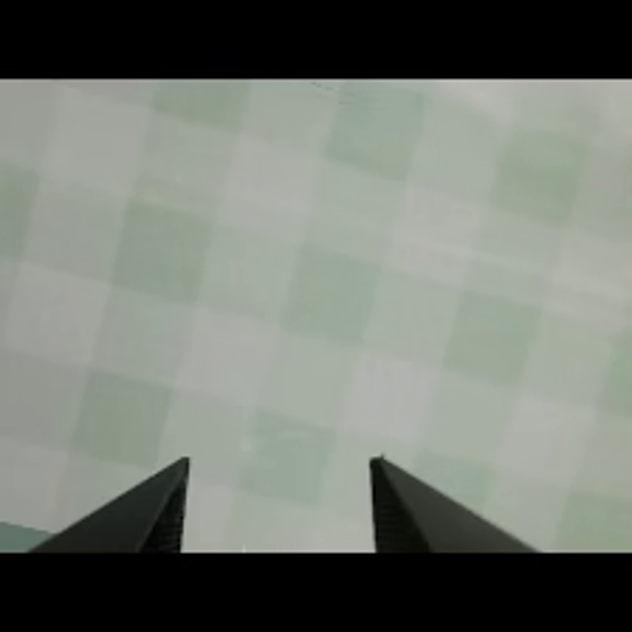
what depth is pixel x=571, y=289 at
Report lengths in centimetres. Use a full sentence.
Pixel x=571, y=289 has a depth from the camera of 30.8 cm.
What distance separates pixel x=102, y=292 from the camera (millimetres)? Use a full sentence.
From the viewpoint of this photo, pixel x=102, y=292 is 289 mm away.
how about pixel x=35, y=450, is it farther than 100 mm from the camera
yes
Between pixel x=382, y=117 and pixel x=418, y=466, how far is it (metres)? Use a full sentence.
Taking depth into account, pixel x=418, y=466 and pixel x=382, y=117 are 0.162 m apart.
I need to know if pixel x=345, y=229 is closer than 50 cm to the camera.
yes
